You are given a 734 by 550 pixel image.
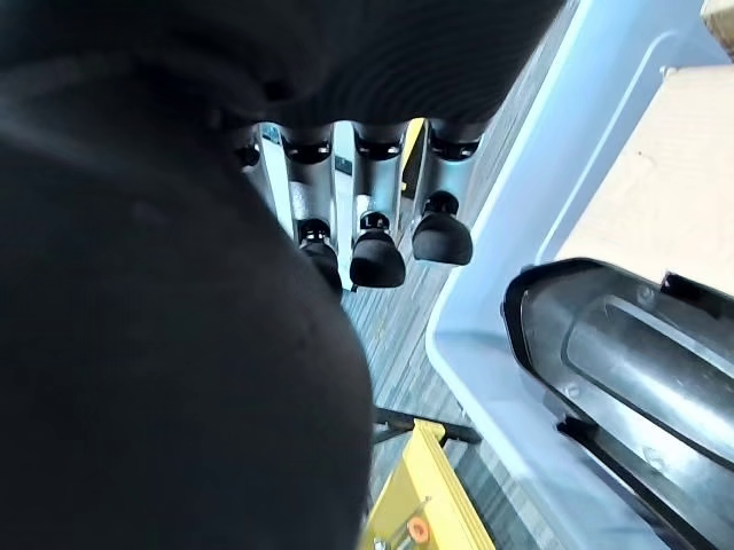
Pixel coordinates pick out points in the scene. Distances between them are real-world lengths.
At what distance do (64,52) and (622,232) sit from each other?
38.9 centimetres

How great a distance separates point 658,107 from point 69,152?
0.43m

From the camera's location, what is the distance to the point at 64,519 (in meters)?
0.03

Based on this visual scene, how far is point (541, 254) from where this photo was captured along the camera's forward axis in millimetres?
412

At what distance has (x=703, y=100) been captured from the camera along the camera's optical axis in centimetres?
28.2

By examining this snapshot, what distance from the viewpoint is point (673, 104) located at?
305 millimetres

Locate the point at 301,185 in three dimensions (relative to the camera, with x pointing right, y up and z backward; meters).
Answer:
(-0.017, 0.038, -0.128)

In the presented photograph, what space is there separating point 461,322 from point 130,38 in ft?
1.48

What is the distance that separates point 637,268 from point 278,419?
0.35 metres

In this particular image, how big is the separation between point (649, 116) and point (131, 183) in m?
0.43

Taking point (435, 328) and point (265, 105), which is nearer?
point (265, 105)

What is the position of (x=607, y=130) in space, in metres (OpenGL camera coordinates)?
(0.256, 0.162, -0.363)

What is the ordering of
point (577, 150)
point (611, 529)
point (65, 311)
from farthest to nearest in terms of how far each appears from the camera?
point (577, 150) → point (611, 529) → point (65, 311)

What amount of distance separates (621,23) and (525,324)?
0.29 m

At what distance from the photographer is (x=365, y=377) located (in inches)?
2.48

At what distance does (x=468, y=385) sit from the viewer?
1.249ft

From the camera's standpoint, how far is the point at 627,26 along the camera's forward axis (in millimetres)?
332

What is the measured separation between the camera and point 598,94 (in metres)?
0.36

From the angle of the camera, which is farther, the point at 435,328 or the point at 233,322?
the point at 435,328

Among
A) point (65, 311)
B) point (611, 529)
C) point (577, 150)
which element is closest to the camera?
point (65, 311)

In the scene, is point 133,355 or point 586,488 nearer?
point 133,355

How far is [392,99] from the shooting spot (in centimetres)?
6.9

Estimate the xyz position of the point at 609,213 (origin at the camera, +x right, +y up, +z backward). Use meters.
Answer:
(0.239, 0.073, -0.335)
